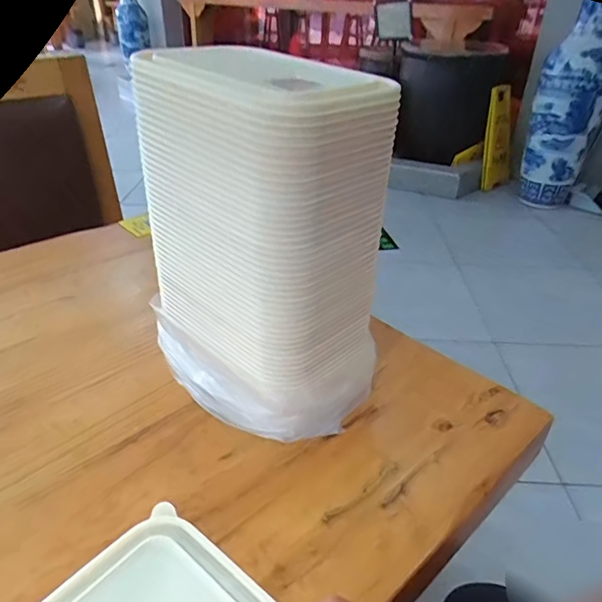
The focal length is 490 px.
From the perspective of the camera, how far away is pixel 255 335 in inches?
16.23

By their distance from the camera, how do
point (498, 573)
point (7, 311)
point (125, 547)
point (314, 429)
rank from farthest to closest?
point (498, 573), point (7, 311), point (314, 429), point (125, 547)

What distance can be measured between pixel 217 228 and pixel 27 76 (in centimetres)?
89.0

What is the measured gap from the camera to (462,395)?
1.602 ft

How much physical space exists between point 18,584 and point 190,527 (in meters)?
0.115

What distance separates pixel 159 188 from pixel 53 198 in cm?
94.8

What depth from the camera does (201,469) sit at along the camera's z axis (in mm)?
405

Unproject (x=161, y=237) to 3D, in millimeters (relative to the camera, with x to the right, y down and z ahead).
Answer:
(-131, -59, 458)

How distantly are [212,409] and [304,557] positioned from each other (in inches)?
6.44

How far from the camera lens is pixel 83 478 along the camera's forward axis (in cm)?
39.4

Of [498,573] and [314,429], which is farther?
[498,573]

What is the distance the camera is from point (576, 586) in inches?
53.68

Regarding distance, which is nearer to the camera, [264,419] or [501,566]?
[264,419]

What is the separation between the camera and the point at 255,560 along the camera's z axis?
1.125 ft

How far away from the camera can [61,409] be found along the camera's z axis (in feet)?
1.513

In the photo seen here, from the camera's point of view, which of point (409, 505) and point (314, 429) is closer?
point (409, 505)

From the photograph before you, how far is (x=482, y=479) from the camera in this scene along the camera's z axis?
407 millimetres

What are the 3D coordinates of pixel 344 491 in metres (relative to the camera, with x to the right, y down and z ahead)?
(0.035, 0.152, 0.389)

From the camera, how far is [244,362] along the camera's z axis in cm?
42.3

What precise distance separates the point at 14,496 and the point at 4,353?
0.659 feet

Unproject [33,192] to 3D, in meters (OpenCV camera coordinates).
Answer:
(-0.672, -0.272, 1.222)

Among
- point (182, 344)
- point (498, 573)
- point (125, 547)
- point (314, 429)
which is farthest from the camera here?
point (498, 573)

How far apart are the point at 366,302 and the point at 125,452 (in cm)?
24.9
